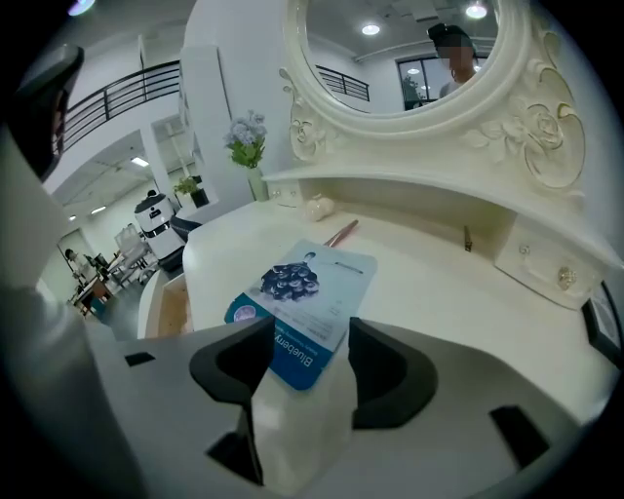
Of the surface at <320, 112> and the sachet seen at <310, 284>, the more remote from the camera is the surface at <320, 112>.
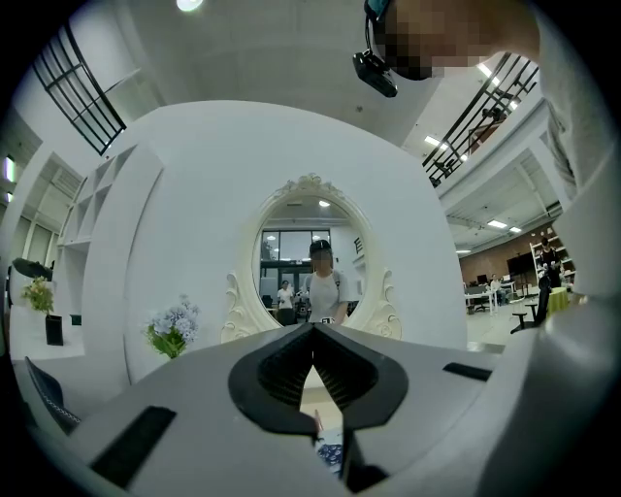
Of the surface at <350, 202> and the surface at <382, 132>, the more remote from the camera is the surface at <382, 132>.
